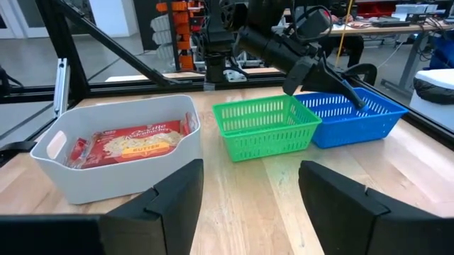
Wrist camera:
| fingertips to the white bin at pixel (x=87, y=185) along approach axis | 136 mm |
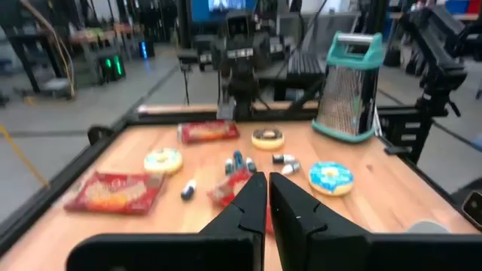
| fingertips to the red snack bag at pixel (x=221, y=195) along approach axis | 283 mm |
